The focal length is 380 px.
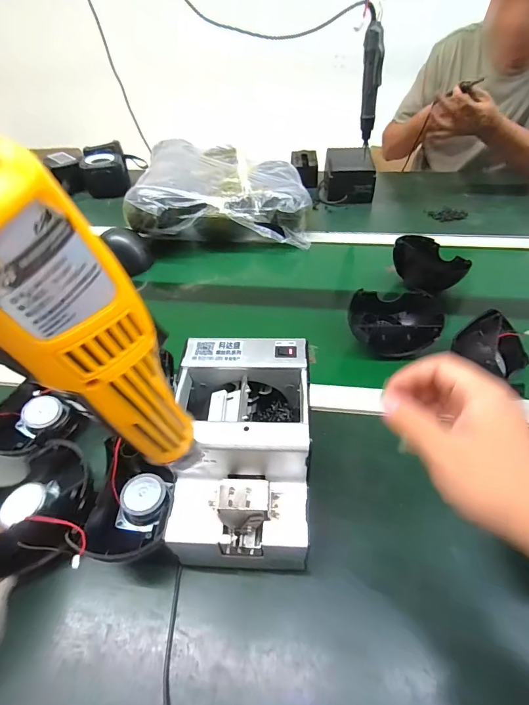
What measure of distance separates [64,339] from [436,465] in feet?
0.757

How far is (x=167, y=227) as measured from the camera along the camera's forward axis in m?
0.775

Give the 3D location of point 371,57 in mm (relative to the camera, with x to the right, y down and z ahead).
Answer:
(216, -595, 760)

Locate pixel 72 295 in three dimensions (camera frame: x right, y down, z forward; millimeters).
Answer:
(-55, -16, 108)

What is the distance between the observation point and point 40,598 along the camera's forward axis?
0.372 meters

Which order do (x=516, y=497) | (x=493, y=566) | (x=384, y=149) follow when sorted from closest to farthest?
(x=516, y=497), (x=493, y=566), (x=384, y=149)

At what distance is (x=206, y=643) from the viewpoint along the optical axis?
0.335 meters

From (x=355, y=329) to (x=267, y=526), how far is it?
0.304 m

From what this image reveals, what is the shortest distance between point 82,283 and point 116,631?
37.3 centimetres

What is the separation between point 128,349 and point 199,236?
75.0 centimetres

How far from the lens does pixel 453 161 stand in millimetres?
1093

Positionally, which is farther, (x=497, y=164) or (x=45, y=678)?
(x=497, y=164)

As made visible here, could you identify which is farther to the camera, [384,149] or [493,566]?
[384,149]

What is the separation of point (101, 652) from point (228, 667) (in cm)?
11.5

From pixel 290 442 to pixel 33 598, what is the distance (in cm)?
30.7

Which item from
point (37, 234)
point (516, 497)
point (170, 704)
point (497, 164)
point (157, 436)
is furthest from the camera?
point (497, 164)

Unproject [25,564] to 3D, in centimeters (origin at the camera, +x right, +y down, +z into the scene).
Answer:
(-23.7, 21.0, 37.4)

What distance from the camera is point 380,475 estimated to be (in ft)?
1.381

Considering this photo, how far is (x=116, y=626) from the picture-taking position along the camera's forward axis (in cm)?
34.9

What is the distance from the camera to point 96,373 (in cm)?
12.9

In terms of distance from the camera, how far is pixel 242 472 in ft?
1.172

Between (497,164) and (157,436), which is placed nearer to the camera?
(157,436)

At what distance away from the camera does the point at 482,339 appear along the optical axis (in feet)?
1.641
